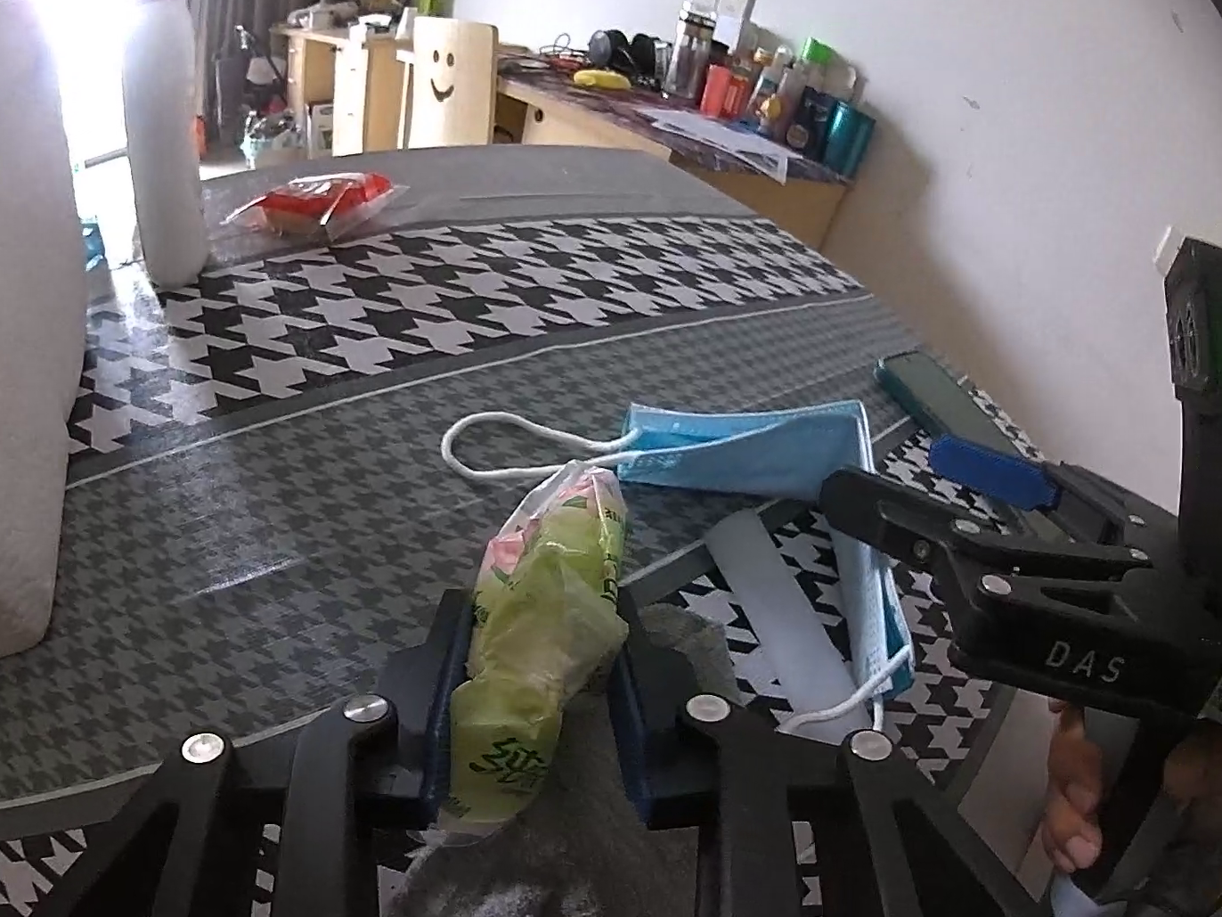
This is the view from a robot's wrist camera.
- How wide should I open the fingers to get around the green plastic bag near 547,584? A rough figure will do. Say it as you would aloud.
- Twenty-four millimetres
- Which is the closer of the two, the grey cloth near 576,902 or the blue face mask near 775,455?
- The grey cloth
